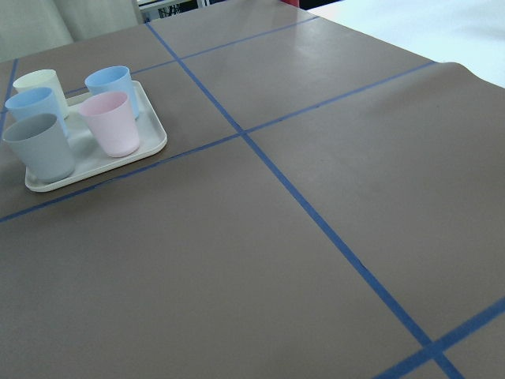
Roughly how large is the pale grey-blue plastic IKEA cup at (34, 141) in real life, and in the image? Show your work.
Physical size ≈ 10.1 cm
Edge pixels: (25, 118), (52, 182)
Size in pixels = √((52 - 25)² + (182 - 118)²) = 69 px
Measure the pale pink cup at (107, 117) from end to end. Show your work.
Physical size ≈ 10.4 cm
Edge pixels: (100, 93), (119, 157)
Size in pixels = √((119 - 100)² + (157 - 93)²) = 67 px
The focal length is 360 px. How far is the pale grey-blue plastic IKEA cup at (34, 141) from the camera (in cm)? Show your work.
Depth = focal length × physical size / size in pixels = 360 × 10.1 / 69 = 52.7 cm
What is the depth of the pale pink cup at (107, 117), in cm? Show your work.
Depth = focal length × physical size / size in pixels = 360 × 10.4 / 67 = 55.9 cm
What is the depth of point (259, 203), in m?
0.459
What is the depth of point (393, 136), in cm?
52.4
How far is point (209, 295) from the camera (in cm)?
36.6
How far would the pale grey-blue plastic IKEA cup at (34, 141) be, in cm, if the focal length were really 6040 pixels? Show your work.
Depth = focal length × physical size / size in pixels = 6040 × 10.1 / 69 = 884.1 cm
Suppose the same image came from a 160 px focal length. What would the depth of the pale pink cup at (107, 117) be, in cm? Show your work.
Depth = focal length × physical size / size in pixels = 160 × 10.4 / 67 = 24.8 cm
